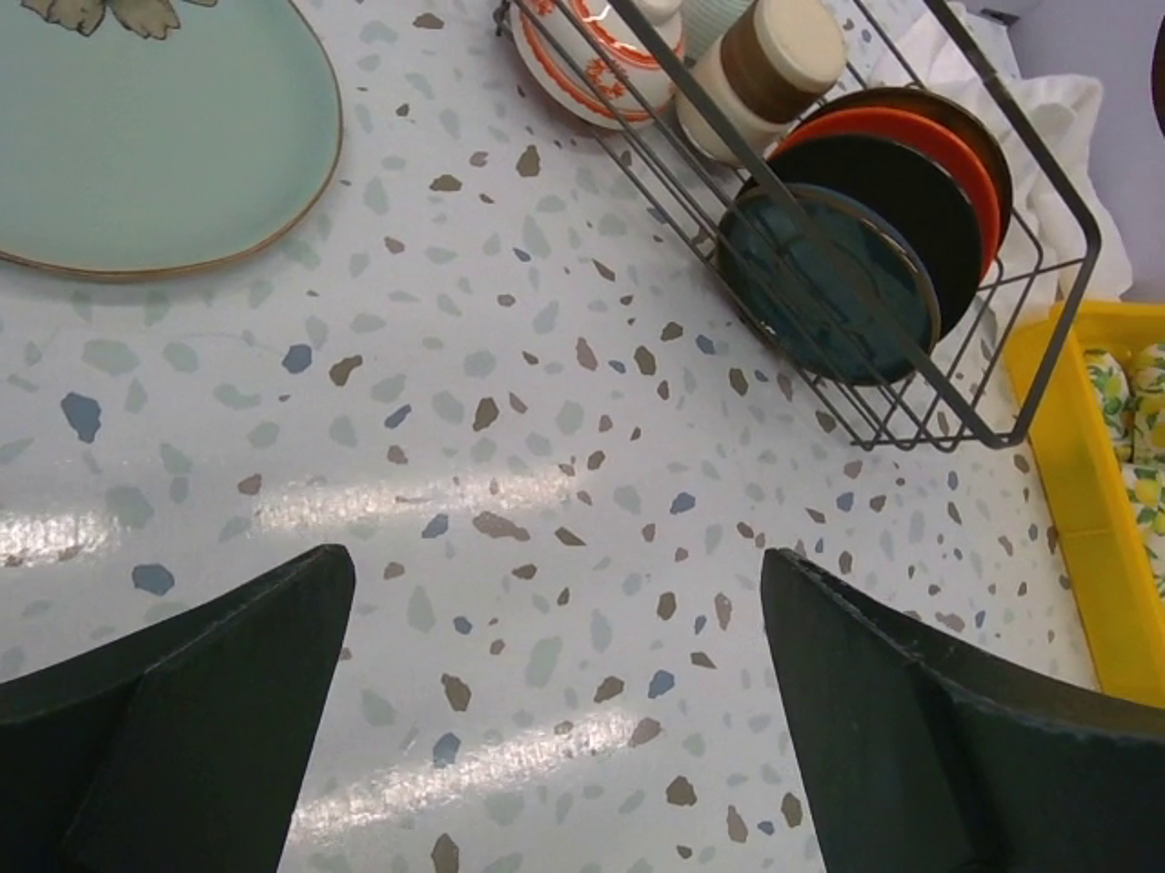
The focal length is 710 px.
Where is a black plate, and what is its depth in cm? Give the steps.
Location: (883, 173)
Edges: (824, 137), (977, 286)
Apparent span = √((977 − 824)² + (286 − 137)²) = 214 px
Real span ≈ 11.9 cm
Distance from the camera = focal length × real span / apparent span = 710 × 11.9 / 214 = 39.5 cm
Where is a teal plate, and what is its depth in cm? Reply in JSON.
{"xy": [164, 155], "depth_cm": 32.9}
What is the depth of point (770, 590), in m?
0.14
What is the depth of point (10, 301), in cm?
28.8
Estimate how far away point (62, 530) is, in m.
0.28
